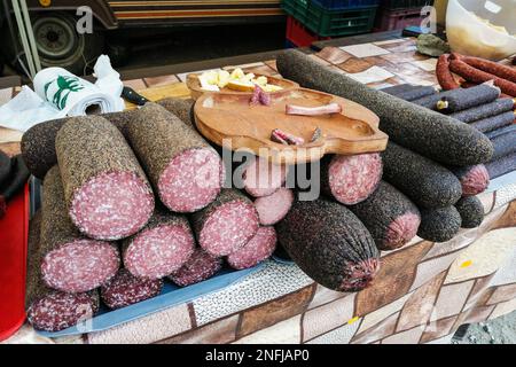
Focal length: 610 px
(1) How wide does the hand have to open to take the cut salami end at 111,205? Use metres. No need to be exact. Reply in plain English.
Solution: The cut salami end at 111,205 measures 0.10m across.
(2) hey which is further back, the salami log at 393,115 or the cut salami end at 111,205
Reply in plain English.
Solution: Between the cut salami end at 111,205 and the salami log at 393,115, the one that lies farther from the camera is the salami log.
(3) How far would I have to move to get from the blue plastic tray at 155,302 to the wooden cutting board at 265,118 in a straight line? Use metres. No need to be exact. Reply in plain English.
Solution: distance from the blue plastic tray at 155,302 to the wooden cutting board at 265,118 is roughly 0.30m
